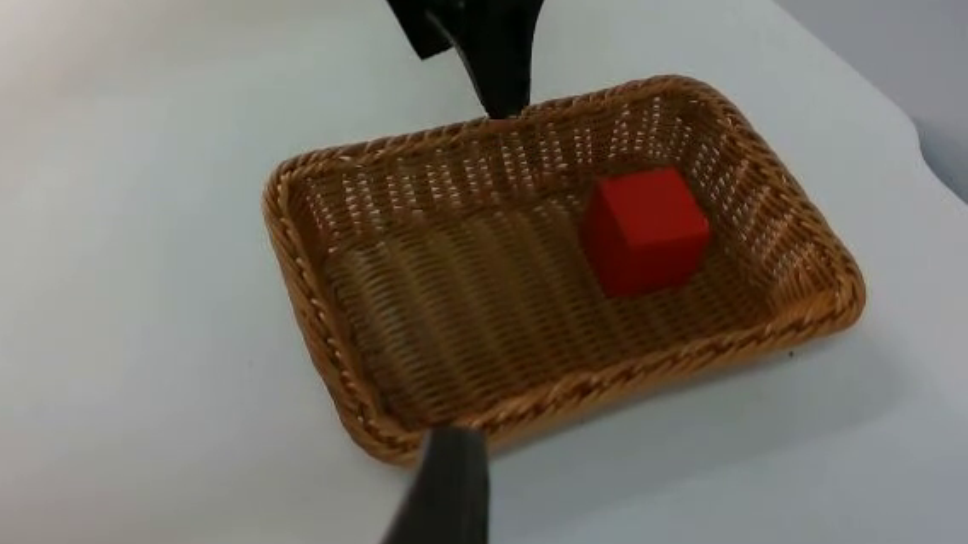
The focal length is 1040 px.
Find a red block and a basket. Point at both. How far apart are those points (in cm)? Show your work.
Red block: at (645, 225), depth ≈ 56.7 cm
Basket: at (450, 306), depth ≈ 58.9 cm
Gap in the image plane ≈ 11.5 cm
Depth gap = 58.9 − 56.7 = 2.2 cm
Total distance = √(gap in the image plane² + depth gap²) = √(11.5² + 2.2²) = 11.7 cm
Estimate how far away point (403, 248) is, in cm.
61.2
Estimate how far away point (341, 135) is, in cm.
68.5
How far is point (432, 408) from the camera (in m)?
0.547
